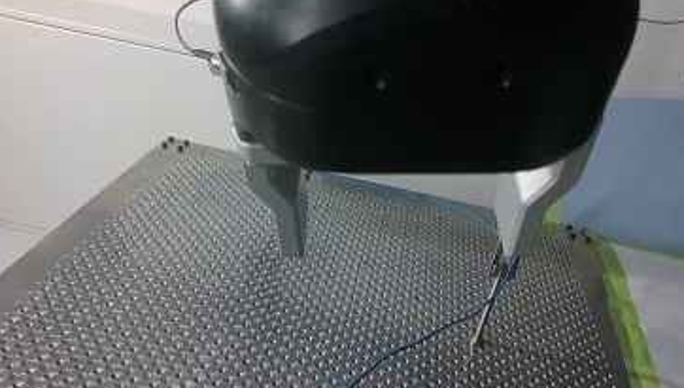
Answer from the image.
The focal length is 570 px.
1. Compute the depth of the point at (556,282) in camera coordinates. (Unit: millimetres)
887 millimetres.
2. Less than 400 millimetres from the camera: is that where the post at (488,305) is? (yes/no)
No.
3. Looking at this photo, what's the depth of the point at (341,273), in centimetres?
82.0 centimetres.
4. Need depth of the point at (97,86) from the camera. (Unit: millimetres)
1623 millimetres.
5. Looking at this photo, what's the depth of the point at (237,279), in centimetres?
77.1 centimetres.
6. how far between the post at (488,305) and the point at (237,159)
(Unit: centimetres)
57.7 centimetres.
